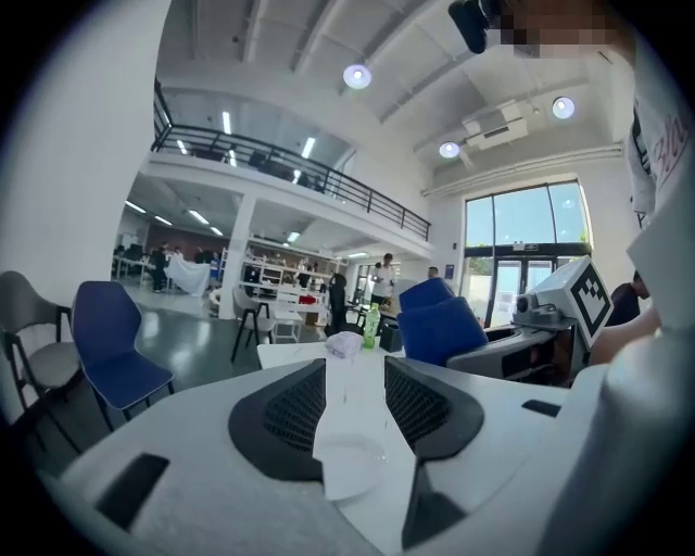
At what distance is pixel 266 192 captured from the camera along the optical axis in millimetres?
2602

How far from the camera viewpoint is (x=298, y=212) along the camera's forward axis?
307.2cm

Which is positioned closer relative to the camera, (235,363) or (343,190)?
(235,363)

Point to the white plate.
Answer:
(351, 460)

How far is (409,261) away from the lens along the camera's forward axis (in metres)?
5.359

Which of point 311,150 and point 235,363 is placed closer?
point 235,363

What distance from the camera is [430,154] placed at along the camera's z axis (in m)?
4.279

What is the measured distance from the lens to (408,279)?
514.6 cm

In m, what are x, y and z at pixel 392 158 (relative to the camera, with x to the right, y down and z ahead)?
(1.188, -3.527, 4.140)

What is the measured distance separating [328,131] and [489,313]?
5.959m

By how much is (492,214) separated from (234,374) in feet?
20.111

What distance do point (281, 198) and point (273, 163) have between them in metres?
0.984

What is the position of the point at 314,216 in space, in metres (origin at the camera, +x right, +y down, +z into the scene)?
(-0.771, -1.246, 3.192)

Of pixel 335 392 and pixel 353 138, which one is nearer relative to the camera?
pixel 335 392

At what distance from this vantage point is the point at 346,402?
0.354 meters

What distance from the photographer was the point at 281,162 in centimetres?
305.7

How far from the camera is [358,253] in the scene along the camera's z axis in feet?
19.784

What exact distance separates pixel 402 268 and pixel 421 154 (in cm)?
390.9
